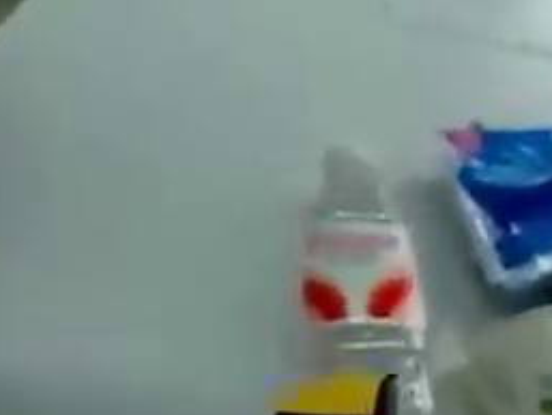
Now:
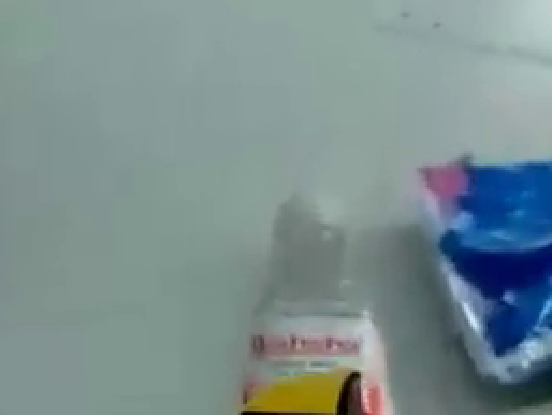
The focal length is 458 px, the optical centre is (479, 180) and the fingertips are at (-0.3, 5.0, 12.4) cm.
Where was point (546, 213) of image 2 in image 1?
[546, 161]
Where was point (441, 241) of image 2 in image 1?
[459, 175]
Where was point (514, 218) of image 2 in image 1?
[519, 163]
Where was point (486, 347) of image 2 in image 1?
[495, 259]
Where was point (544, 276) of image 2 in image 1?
[544, 211]
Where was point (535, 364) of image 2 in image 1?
[536, 278]
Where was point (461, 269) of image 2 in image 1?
[474, 196]
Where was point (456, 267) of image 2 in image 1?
[470, 194]
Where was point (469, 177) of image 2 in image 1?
[482, 138]
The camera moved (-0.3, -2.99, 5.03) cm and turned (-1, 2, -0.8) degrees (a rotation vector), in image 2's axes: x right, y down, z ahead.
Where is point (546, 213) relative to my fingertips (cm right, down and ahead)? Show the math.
In image 1: (546, 161)
Lens distortion: small
With the camera's turn undone = (546, 161) rotated by (1, -2, 0.8) degrees = (530, 154)
Parallax in y = 154 − 213 = -59 px
Pixels from centre = 154 − 180 = -26 px
Depth = (focal length × move down − pixels from centre × move ahead) / parallax = (458 × (-2.99) − (-26) × 5.03) / (-59) = (-1369.42 − (-130.78)) / (-59) = -1238.64 / (-59) = 21.0 cm
Right of the camera = (x − centre x) × depth / focal length = (546 − 479) × 21.0 / 458 = 3.1 cm
Down from the camera = (y − centre y) × depth / focal length = (213 − 180) × 21.0 / 458 = 1.5 cm
Offset = (right, down, depth) − fingertips = (3.1, 1.5, 21.0) − (-0.3, 5.0, 12.4) = (3.4, -3.5, 8.6) cm
Between the fingers? no
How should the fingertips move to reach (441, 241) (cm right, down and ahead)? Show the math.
In image 1: (459, 175)
Lens distortion: small
With the camera's turn undone = (459, 175) rotated by (1, -2, 0.8) degrees = (443, 167)
Parallax in y = 167 − 241 = -74 px
Pixels from centre = 167 − 180 = -13 px
Depth = (focal length × move down − pixels from centre × move ahead) / parallax = (458 × (-2.99) − (-13) × 5.03) / (-74) = (-1369.42 − (-65.39)) / (-74) = -1304.03 / (-74) = 17.6 cm
Right of the camera = (x − centre x) × depth / focal length = (441 − 479) × 17.6 / 458 = -1.5 cm
Down from the camera = (y − centre y) × depth / focal length = (241 − 180) × 17.6 / 458 = 2.3 cm
Offset = (right, down, depth) − fingertips = (-1.5, 2.3, 17.6) − (-0.3, 5.0, 12.4) = (-1.2, -2.7, 5.2) cm
Between the fingers? no
